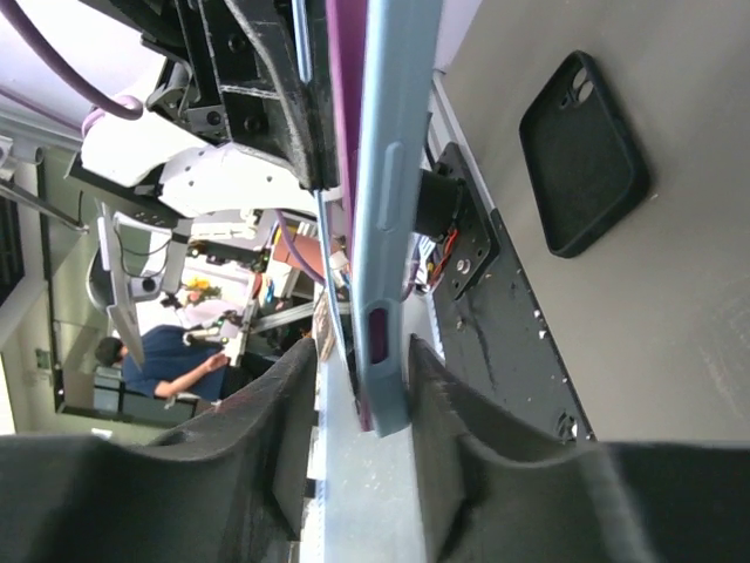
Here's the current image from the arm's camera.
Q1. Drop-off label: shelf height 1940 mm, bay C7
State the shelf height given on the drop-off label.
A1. The shelf height on the label is 1940 mm.

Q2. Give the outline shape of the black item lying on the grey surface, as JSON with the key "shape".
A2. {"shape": "rounded rectangle"}

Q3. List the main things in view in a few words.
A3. Gripper fingers, phone-like object, phone case, robot arm, seated person

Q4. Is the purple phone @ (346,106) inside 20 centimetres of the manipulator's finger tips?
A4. yes

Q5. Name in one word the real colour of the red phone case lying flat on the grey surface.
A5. Black

